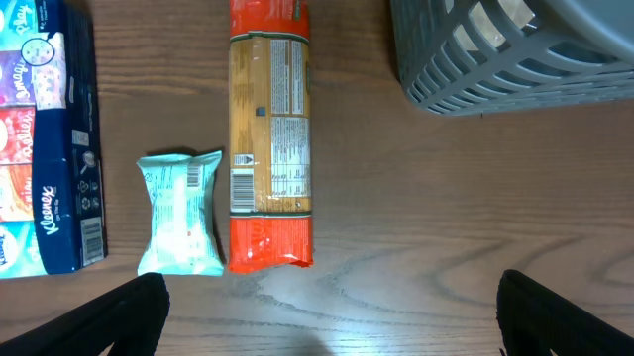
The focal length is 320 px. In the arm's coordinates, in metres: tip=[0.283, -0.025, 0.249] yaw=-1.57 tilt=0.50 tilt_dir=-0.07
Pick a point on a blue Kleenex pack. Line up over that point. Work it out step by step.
Blue Kleenex pack: pixel (50, 138)
Spot straight below the gripper: (309, 220)
Offset right in the picture ≈ -0.240 m
Offset up in the picture ≈ 0.076 m
Picture right, in the arm's axes = (cos(yaw), sin(yaw)) = (cos(-1.57), sin(-1.57)) = (0.001, -1.000)
Picture up, in the arm's axes = (-sin(yaw), cos(yaw)) = (1.000, 0.001)
Move = offset right × picture right + offset up × picture up = -0.240 × (0.001, -1.000) + 0.076 × (1.000, 0.001) = (0.076, 0.240) m
Target = tip + move = (0.283, -0.025) + (0.076, 0.240) = (0.359, 0.215) m
Length of the move = √(0.076² + 0.240²) = 0.252 m
Lined up already (within 0.02 m)? 0.252 ≥ 0.02, so no
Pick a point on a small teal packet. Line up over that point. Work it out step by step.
Small teal packet: pixel (180, 214)
Spot straight below the gripper: (309, 220)
Offset right in the picture ≈ -0.126 m
Offset up in the picture ≈ 0.006 m
Picture right, in the arm's axes = (cos(yaw), sin(yaw)) = (cos(-1.57), sin(-1.57)) = (0.001, -1.000)
Picture up, in the arm's axes = (-sin(yaw), cos(yaw)) = (1.000, 0.001)
Move = offset right × picture right + offset up × picture up = -0.126 × (0.001, -1.000) + 0.006 × (1.000, 0.001) = (0.006, 0.126) m
Target = tip + move = (0.283, -0.025) + (0.006, 0.126) = (0.289, 0.101) m
Length of the move = √(0.006² + 0.126²) = 0.126 m
Lined up already (within 0.02 m)? 0.126 ≥ 0.02, so no
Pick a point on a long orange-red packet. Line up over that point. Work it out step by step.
Long orange-red packet: pixel (269, 138)
Spot straight below the gripper: (309, 220)
Offset right in the picture ≈ -0.039 m
Offset up in the picture ≈ 0.081 m
Picture right, in the arm's axes = (cos(yaw), sin(yaw)) = (cos(-1.57), sin(-1.57)) = (0.001, -1.000)
Picture up, in the arm's axes = (-sin(yaw), cos(yaw)) = (1.000, 0.001)
Move = offset right × picture right + offset up × picture up = -0.039 × (0.001, -1.000) + 0.081 × (1.000, 0.001) = (0.081, 0.039) m
Target = tip + move = (0.283, -0.025) + (0.081, 0.039) = (0.364, 0.014) m
Length of the move = √(0.081² + 0.039²) = 0.090 m
Lined up already (within 0.02 m)? 0.090 ≥ 0.02, so no
